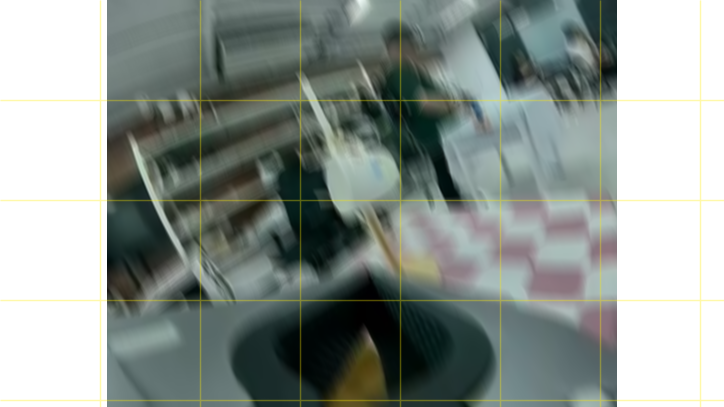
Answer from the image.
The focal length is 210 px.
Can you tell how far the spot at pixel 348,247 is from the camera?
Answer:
Around 7.1 feet.
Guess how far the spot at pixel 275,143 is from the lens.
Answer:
About 8.3 feet.
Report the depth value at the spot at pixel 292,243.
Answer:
The depth is 6.1 feet.
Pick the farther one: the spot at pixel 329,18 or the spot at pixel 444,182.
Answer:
I think the spot at pixel 329,18.
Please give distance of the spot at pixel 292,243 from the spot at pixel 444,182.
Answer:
Around 4.6 feet.
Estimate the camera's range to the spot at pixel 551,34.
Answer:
About 9.4 feet.
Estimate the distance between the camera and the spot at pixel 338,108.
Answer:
I'd estimate 8.9 feet.
